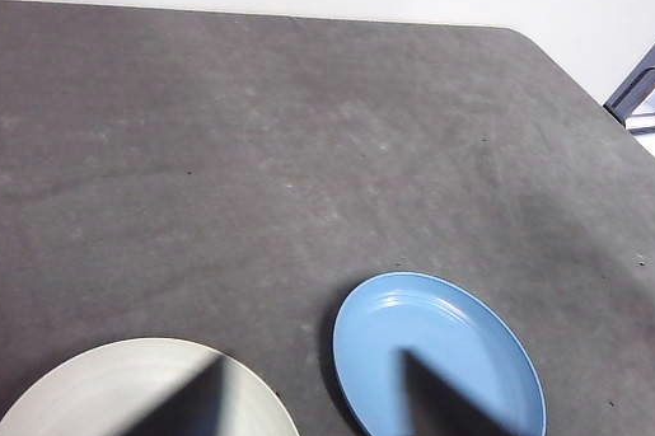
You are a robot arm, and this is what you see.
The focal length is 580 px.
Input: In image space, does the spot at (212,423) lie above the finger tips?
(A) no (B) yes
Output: A
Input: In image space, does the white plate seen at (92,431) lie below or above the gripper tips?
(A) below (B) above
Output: A
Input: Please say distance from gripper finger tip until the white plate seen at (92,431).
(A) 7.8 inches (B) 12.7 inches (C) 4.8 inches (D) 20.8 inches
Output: B
